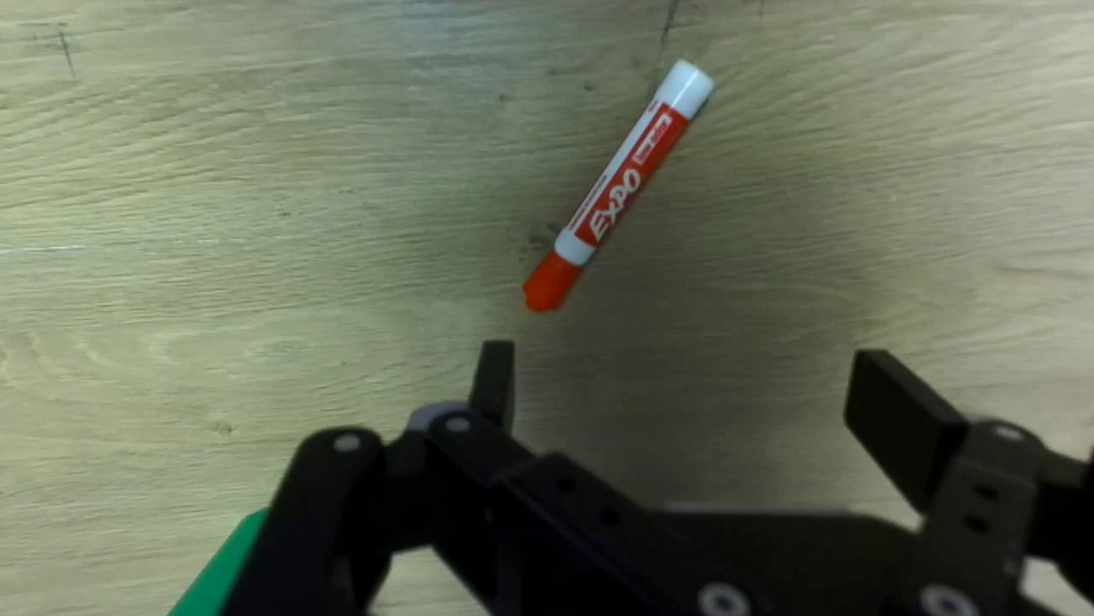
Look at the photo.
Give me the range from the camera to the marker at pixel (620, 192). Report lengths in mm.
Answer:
265 millimetres
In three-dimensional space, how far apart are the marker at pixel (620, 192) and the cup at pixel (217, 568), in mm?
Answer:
248 millimetres
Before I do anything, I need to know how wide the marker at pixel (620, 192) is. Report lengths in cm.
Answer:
2 centimetres
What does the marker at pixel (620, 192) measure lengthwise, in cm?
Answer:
12 centimetres
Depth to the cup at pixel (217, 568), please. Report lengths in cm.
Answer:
29 centimetres
